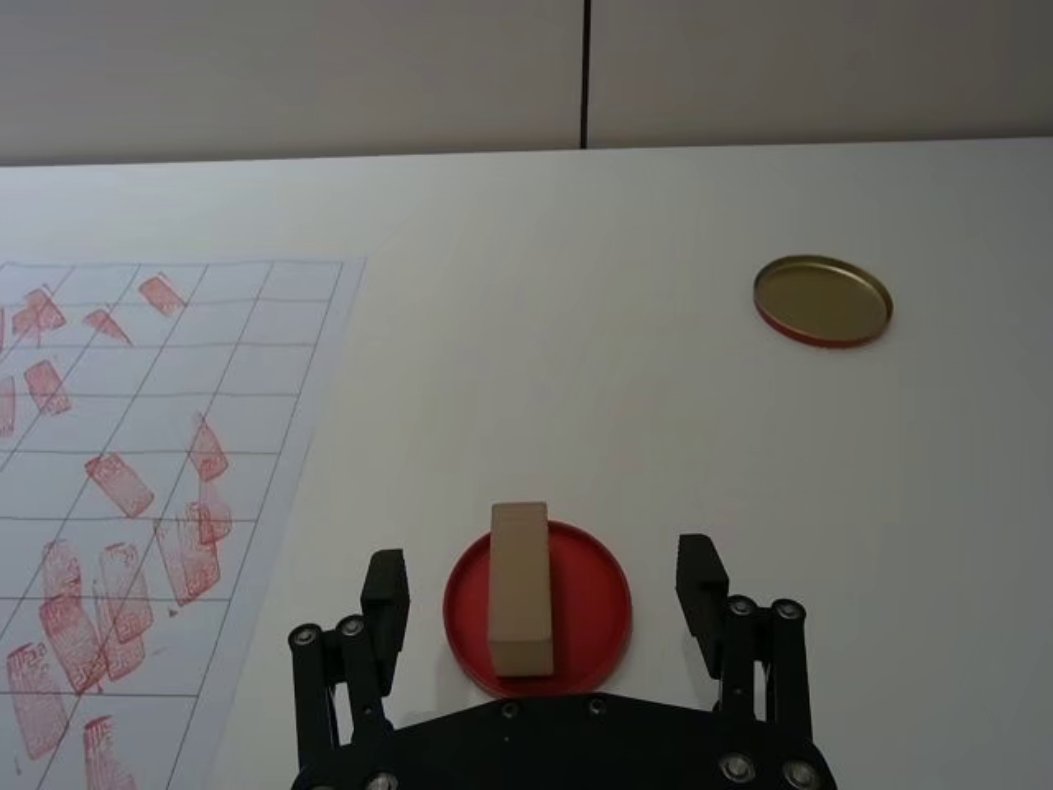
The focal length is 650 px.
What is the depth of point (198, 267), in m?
0.360
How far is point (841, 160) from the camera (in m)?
0.410
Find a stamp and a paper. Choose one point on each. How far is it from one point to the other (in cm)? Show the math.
Stamp: pixel (522, 590), depth ≈ 19.5 cm
Paper: pixel (249, 353), depth ≈ 31.8 cm
Gap in the image plane ≈ 15.7 cm
Depth gap = 31.8 − 19.5 = 12.3 cm
Distance = √(gap in the image plane² + depth gap²) = √(15.7² + 12.3²) = 19.9 cm
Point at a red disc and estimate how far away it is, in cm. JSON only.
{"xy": [596, 614], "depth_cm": 22.4}
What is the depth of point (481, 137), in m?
0.428
